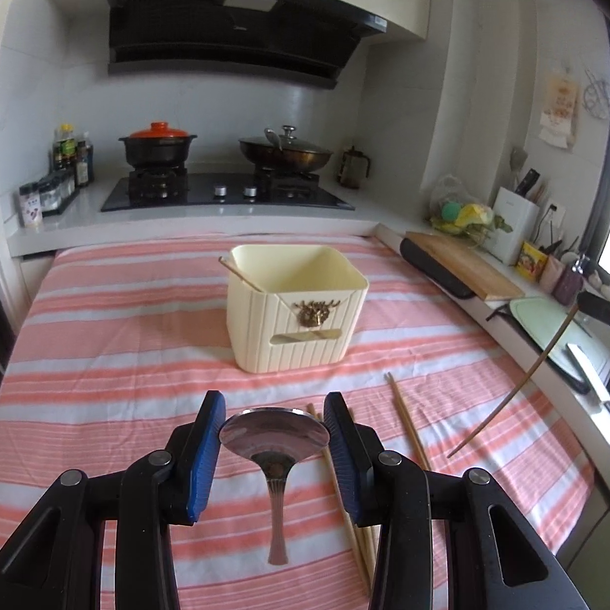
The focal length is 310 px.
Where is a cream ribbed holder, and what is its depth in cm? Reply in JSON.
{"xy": [295, 323], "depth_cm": 36.1}
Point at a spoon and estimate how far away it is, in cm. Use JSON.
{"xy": [276, 438], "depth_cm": 10.0}
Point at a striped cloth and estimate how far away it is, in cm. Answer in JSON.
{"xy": [122, 346], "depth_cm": 39.5}
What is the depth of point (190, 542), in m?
0.218
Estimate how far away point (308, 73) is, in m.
0.906
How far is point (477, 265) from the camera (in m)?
0.667
